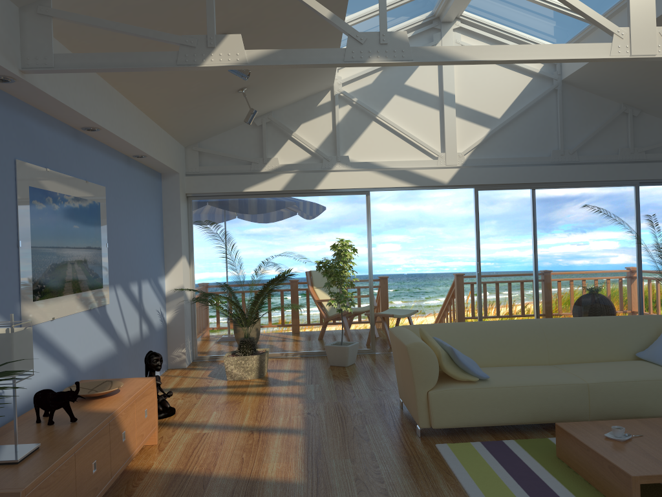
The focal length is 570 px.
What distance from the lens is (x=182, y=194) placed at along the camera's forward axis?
6609mm

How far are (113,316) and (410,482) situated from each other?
9.22 ft

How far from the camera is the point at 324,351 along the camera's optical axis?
274 inches

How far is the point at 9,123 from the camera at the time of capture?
313 centimetres

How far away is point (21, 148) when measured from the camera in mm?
3257

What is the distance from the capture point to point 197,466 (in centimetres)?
348

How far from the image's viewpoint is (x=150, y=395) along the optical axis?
380 cm

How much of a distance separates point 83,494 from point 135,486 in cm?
62

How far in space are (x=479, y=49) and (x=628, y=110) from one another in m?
5.04

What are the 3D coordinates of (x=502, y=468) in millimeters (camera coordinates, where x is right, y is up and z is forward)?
(974, -1249, 3254)

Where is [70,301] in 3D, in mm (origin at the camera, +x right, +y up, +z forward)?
(-1744, -357, 3842)

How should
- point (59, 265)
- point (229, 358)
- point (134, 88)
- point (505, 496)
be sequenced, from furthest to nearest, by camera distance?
point (229, 358) > point (134, 88) > point (59, 265) > point (505, 496)

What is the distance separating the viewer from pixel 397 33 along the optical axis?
2.95 metres

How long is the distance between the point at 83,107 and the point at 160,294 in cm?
294

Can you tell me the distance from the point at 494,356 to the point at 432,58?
2475mm

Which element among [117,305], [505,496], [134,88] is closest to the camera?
[505,496]

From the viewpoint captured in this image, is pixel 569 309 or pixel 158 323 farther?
pixel 569 309

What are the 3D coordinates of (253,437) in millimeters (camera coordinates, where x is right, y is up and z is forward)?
(-543, -1313, 3993)

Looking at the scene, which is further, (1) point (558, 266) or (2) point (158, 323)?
(1) point (558, 266)

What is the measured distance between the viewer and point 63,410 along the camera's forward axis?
314 cm

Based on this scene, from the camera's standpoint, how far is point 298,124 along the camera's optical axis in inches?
273

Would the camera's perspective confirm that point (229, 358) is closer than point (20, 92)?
No

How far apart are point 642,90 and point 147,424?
20.7ft
